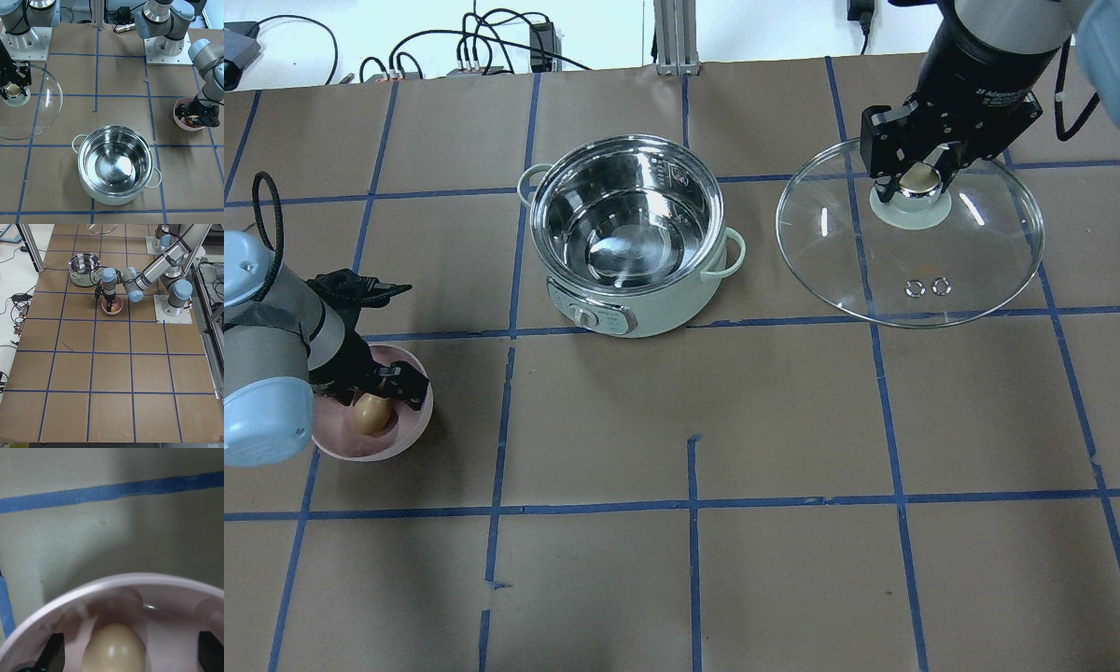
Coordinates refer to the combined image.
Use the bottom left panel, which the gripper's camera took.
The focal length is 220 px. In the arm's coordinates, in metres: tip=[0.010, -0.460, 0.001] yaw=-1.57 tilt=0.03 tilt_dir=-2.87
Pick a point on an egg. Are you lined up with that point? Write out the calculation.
Egg: pixel (114, 648)
Going straight down, the gripper lands at: (129, 638)
Offset right in the image ~ -0.011 m
Offset up in the image ~ 0.008 m (as if seen from straight overhead; perspective puts the point's pixel below the landing spot)
Image right, in the arm's axes = (cos(yaw), sin(yaw)) = (cos(-1.57), sin(-1.57)) = (0.001, -1.000)
Image up, in the arm's axes = (-sin(yaw), cos(yaw)) = (1.000, 0.001)
Move = offset right * image right + offset up * image up = -0.011 * (0.001, -1.000) + 0.008 * (1.000, 0.001) = (0.008, 0.011) m
Target = tip + move = (0.010, -0.460) + (0.008, 0.011) = (0.018, -0.449) m
Length of the move = sqrt(0.008**2 + 0.011**2) = 0.014 m
Lined up (within 0.02 m)? 0.014 < 0.02, so yes
